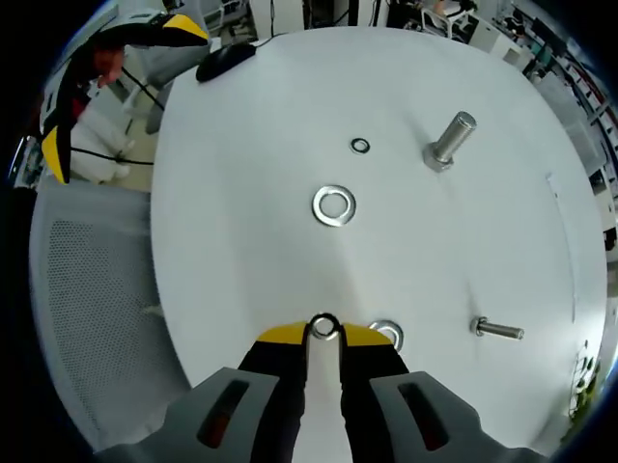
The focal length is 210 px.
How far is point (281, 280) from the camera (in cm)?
15.1
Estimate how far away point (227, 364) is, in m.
0.14
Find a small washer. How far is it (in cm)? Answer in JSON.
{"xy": [326, 190], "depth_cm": 16.4}
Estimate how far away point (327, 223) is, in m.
0.16
